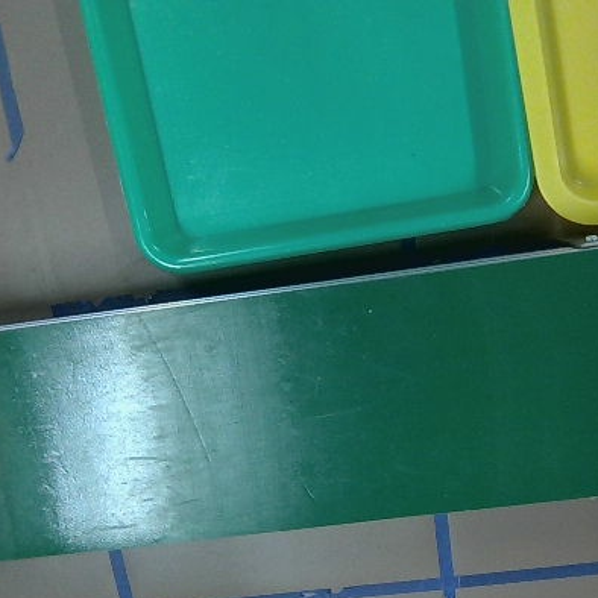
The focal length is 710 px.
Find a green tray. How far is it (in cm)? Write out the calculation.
Location: (283, 128)
Endpoints: (113, 140), (517, 78)
Apparent size = √((517 - 113)² + (140 - 78)²) = 409 px
Physical size ≈ 24.7 cm
Distance = focal length · physical size / apparent size = 710 · 24.7 / 409 = 42.9 cm
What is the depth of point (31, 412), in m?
0.433
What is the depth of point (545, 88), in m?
0.412
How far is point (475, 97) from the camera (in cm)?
43.9
